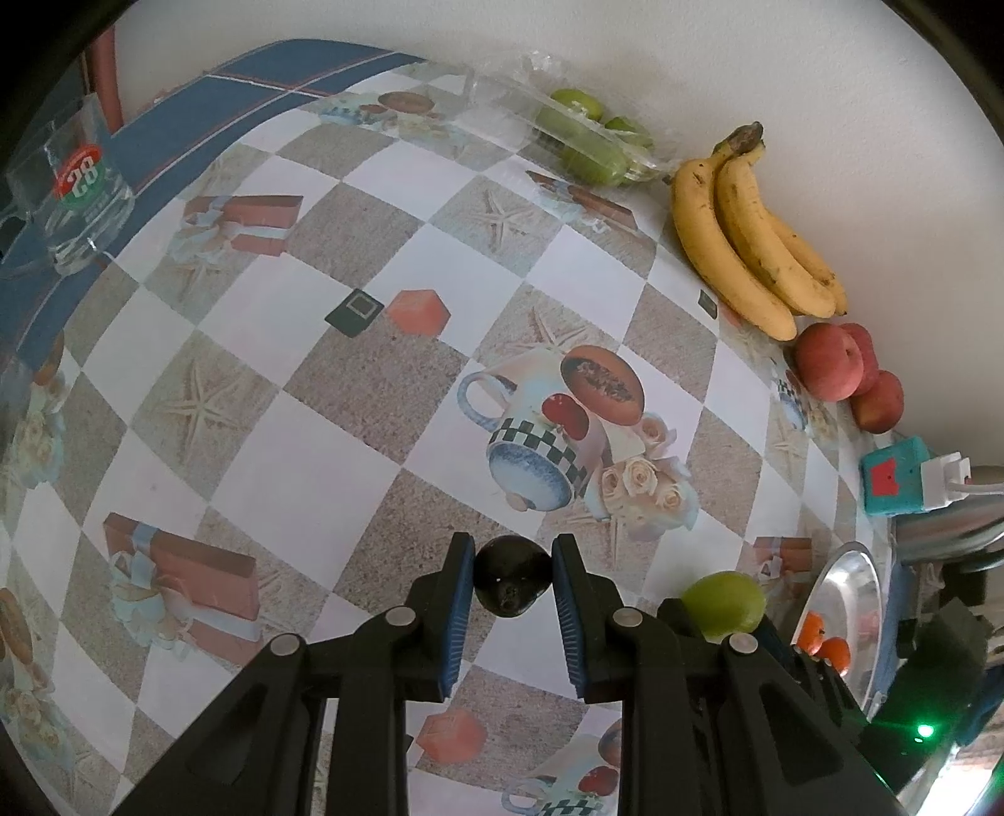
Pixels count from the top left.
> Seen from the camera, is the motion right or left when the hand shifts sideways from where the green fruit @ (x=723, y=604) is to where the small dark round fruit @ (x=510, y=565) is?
left
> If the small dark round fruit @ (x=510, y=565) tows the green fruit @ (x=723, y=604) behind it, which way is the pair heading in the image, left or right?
left
